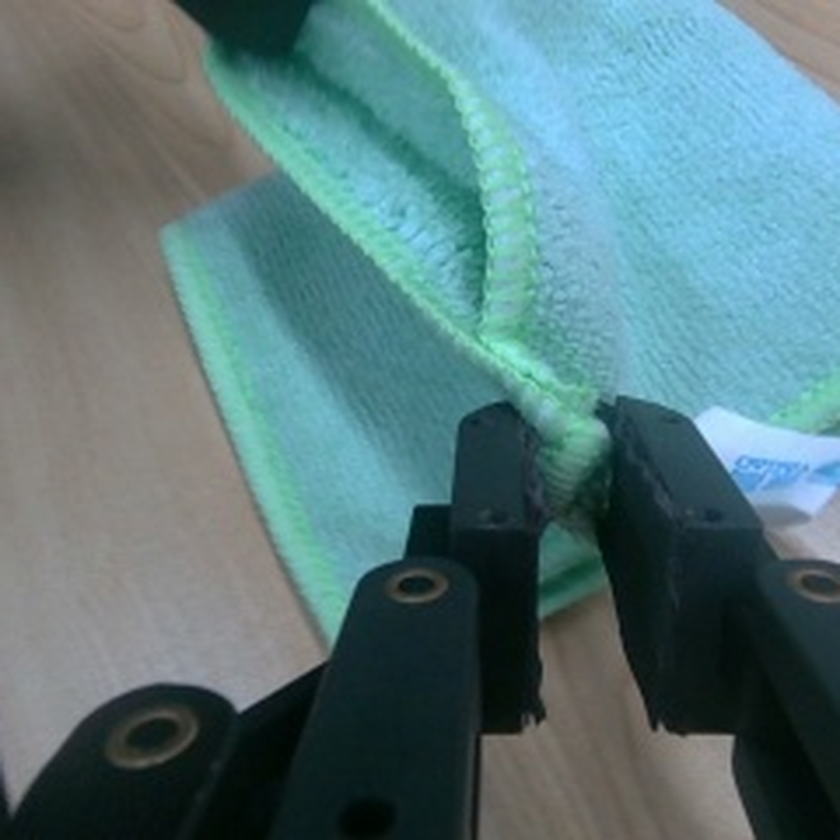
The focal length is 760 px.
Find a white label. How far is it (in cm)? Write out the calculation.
Position in the image: (785, 470)
Opposite edges: (768, 522), (786, 433)
Size in the image = √((786 − 768)² + (522 − 433)²) = 91 px
True size ≈ 1.2 cm
Distance = focal length × true size ÷ size in the image = 760 × 1.2 ÷ 91 = 10.0 cm
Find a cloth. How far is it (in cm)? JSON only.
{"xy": [670, 194], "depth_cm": 13.5}
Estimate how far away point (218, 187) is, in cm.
19.9
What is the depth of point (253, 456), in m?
0.154
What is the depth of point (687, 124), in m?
0.142
